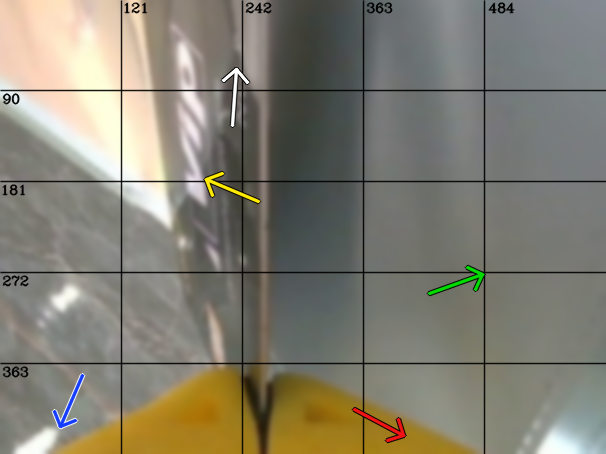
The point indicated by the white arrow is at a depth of 9 cm.
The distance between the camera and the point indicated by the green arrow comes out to 10 cm.
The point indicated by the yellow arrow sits 10 cm from the camera.
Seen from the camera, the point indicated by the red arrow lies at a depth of 8 cm.
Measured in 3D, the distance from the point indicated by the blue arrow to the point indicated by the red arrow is 16 cm.
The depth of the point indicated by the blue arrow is 21 cm.
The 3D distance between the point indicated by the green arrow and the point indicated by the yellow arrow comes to 4 cm.
